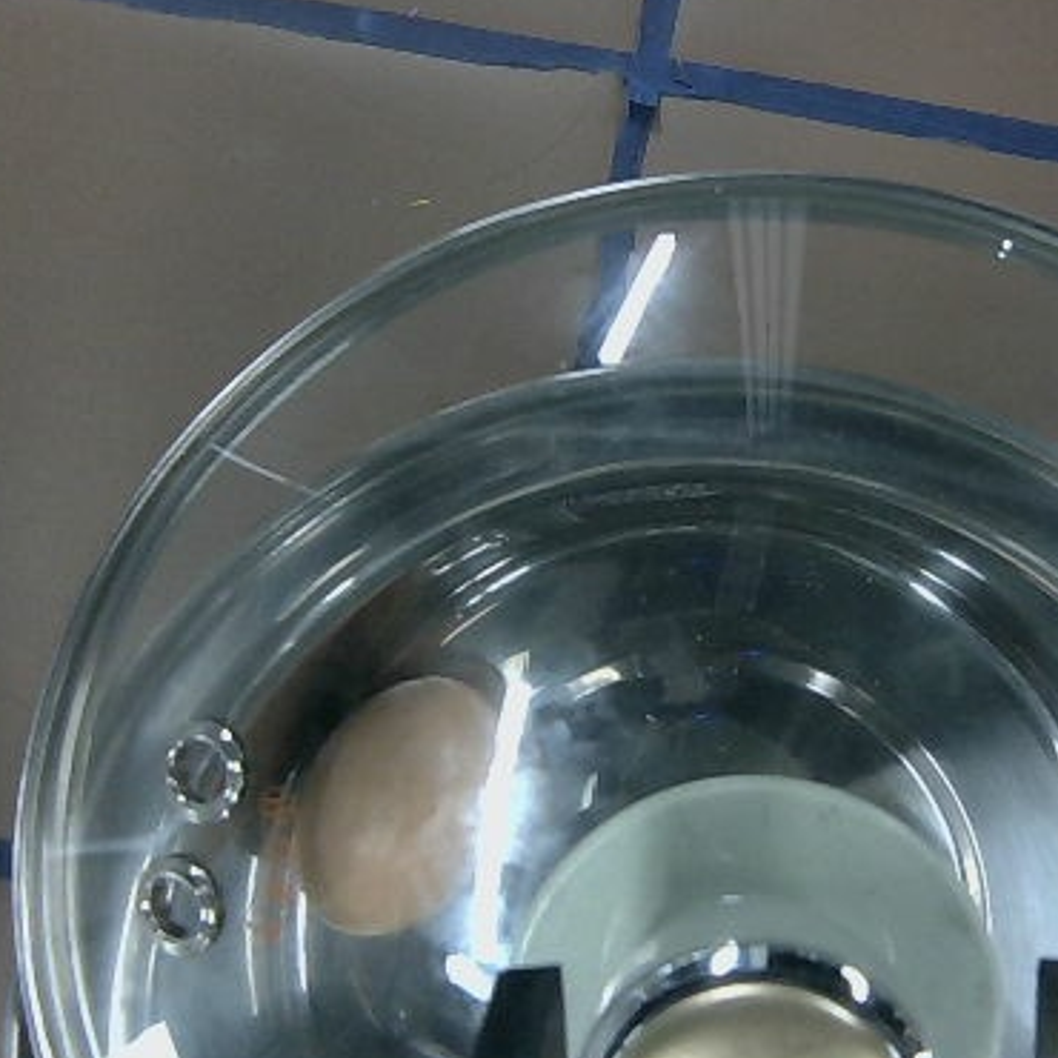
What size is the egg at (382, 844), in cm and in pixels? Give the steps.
Real size ≈ 4.4 cm
Opposite edges: (366, 932), (413, 682)
Size in pixels = √((413 - 366)² + (932 - 682)²) = 254 px
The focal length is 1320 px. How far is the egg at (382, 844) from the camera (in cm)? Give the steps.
Depth = focal length × real size / size in pixels = 1320 × 4.4 / 254 = 22.9 cm
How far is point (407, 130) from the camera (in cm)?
35.5
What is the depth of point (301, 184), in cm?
35.4
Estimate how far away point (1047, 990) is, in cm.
14.7
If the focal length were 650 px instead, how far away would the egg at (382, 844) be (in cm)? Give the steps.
Depth = focal length × real size / size in pixels = 650 × 4.4 / 254 = 11.3 cm
